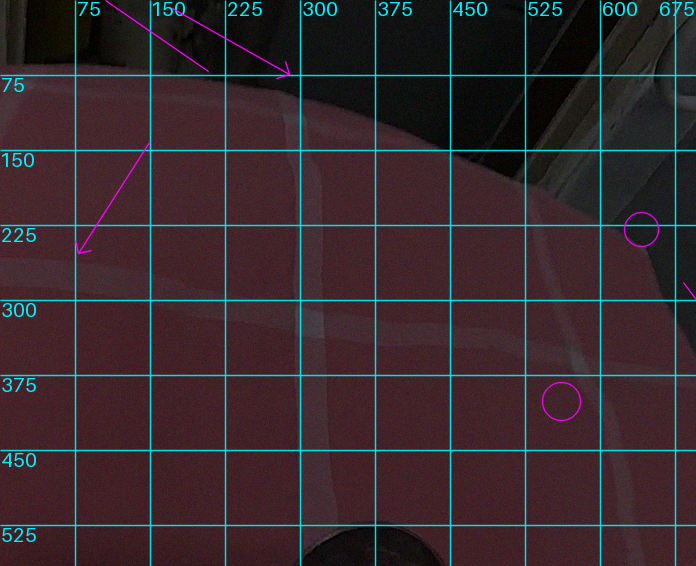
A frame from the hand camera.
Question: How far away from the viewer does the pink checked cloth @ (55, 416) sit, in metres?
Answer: 0.131

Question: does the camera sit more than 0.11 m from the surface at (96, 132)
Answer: yes

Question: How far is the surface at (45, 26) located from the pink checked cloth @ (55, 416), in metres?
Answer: 1.534

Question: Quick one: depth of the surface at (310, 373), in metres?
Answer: 0.172

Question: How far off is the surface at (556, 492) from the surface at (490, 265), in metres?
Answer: 0.091

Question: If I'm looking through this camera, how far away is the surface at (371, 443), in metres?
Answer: 0.166

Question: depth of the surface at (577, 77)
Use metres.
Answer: 0.772

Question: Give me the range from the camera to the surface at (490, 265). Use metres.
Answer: 0.235

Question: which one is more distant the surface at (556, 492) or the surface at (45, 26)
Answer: surface at (45, 26)

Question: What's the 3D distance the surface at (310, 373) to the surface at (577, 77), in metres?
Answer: 0.747

